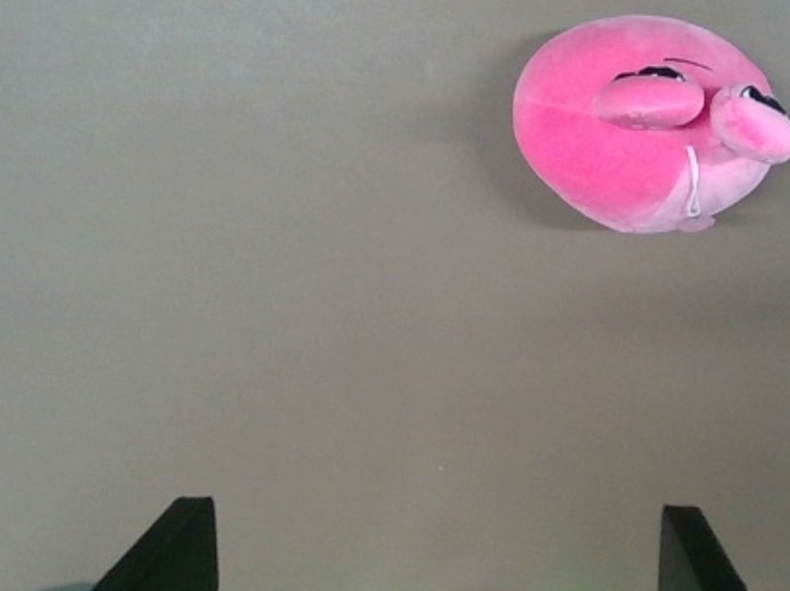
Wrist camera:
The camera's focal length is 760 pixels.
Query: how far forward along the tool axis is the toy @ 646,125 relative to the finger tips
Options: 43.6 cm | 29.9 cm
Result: 29.9 cm
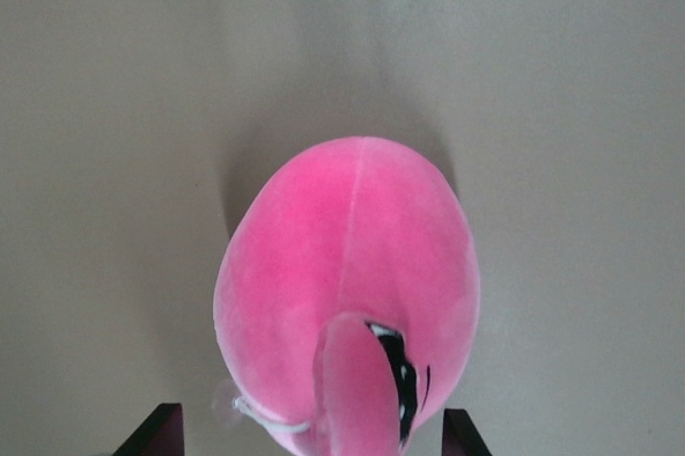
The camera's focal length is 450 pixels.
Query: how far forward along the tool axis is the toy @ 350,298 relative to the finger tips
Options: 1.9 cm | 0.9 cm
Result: 1.9 cm
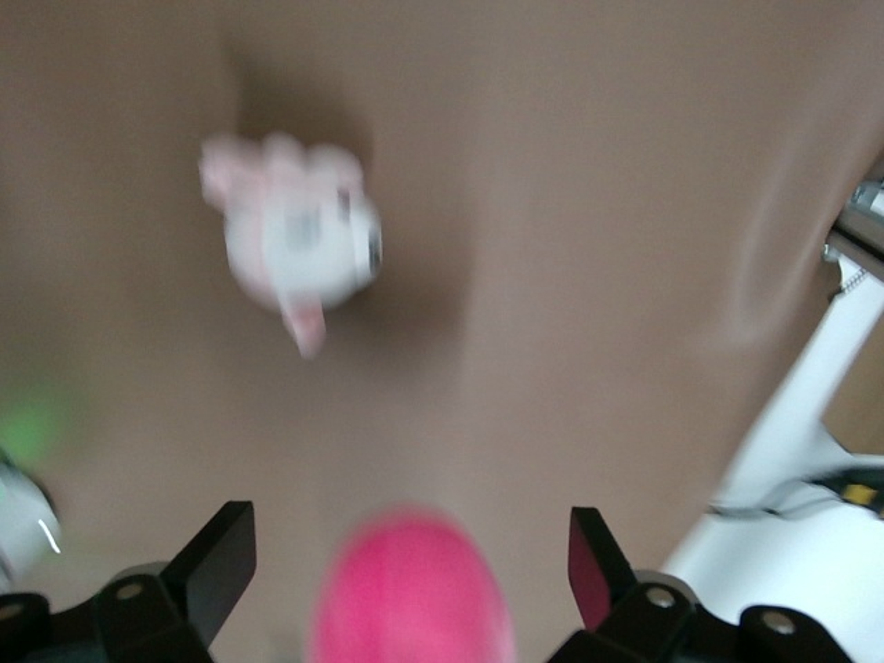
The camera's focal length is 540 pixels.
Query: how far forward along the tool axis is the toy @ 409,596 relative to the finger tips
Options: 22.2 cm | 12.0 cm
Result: 12.0 cm
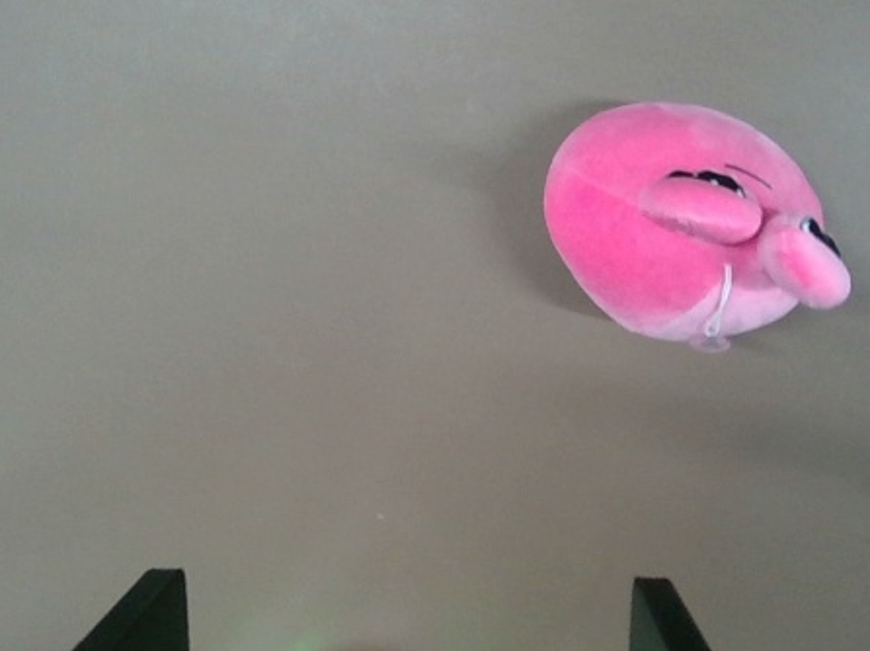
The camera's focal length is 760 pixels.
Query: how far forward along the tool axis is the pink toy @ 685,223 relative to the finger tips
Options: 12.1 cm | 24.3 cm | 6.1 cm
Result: 24.3 cm
